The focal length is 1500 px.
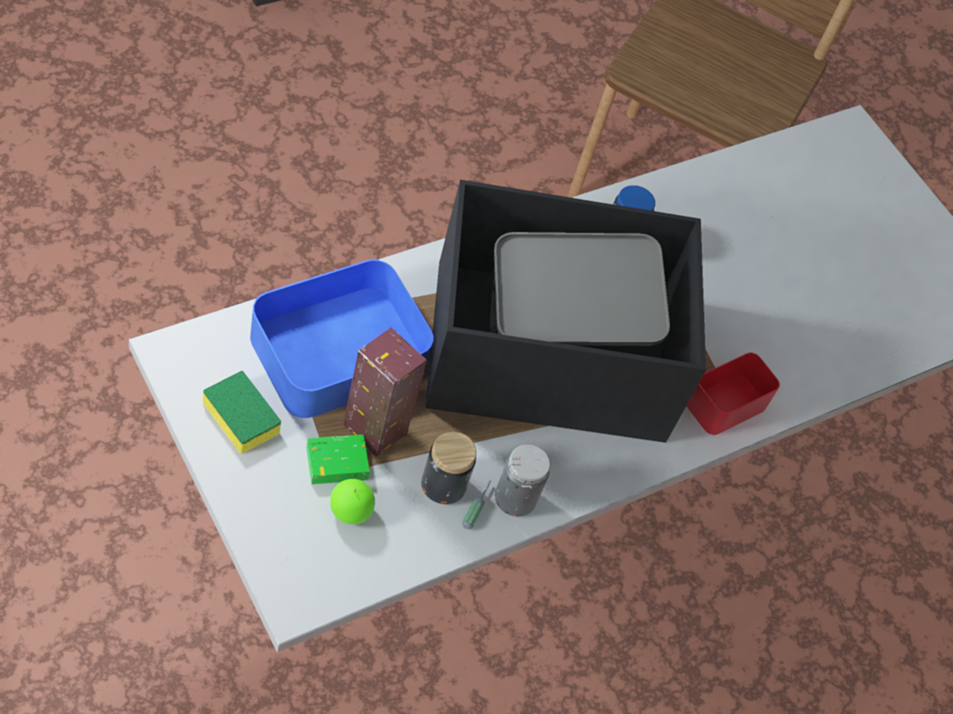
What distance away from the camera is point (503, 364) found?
230.1cm

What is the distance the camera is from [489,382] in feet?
7.692

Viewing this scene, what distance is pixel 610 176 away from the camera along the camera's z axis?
3.916 metres

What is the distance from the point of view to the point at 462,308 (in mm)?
2537

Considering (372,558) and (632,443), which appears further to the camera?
(632,443)

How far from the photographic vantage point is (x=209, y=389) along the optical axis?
232.2cm

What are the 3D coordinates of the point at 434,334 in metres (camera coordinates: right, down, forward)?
(-0.068, -0.037, 2.447)

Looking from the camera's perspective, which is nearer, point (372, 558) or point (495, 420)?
point (372, 558)

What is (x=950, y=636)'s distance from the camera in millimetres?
3326

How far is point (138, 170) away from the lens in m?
3.654

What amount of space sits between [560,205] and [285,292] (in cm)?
46.5

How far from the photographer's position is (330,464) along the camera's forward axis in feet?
7.533

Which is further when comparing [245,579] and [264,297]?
[264,297]

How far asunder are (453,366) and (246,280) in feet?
4.362

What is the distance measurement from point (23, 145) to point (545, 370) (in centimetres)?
187.0

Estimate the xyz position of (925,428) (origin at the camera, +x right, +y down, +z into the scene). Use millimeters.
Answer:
(1088, 174, 3637)

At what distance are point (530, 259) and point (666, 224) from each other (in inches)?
9.39

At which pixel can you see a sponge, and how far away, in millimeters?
(241, 412), 2310 millimeters
